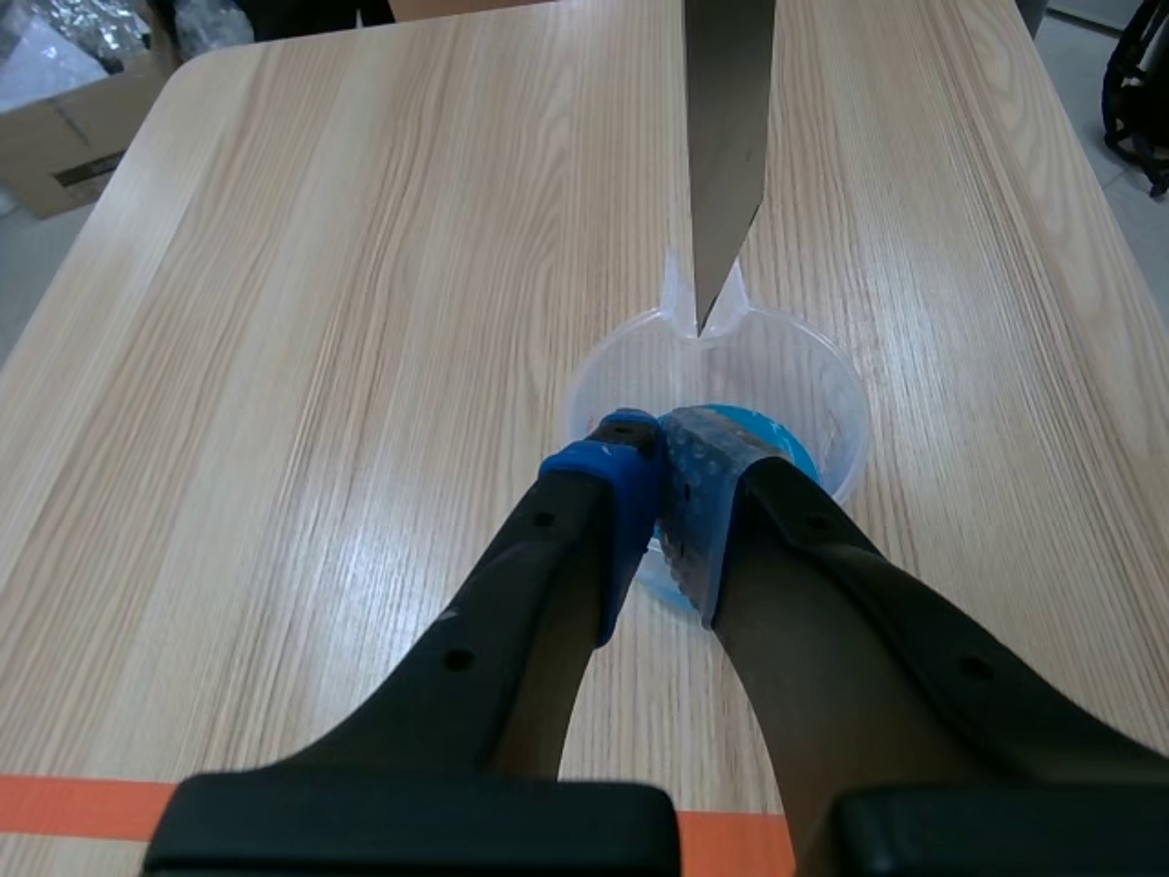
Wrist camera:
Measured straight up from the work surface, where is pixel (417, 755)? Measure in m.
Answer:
0.211 m
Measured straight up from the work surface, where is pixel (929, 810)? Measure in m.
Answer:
0.219 m
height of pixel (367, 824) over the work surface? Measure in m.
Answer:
0.224 m
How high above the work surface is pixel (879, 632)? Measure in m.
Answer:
0.196 m
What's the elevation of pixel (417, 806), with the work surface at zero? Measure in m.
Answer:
0.224 m
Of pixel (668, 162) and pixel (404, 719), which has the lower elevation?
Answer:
Pixel (668, 162)
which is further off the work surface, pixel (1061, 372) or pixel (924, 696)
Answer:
Pixel (924, 696)
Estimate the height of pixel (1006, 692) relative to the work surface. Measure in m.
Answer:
0.200 m
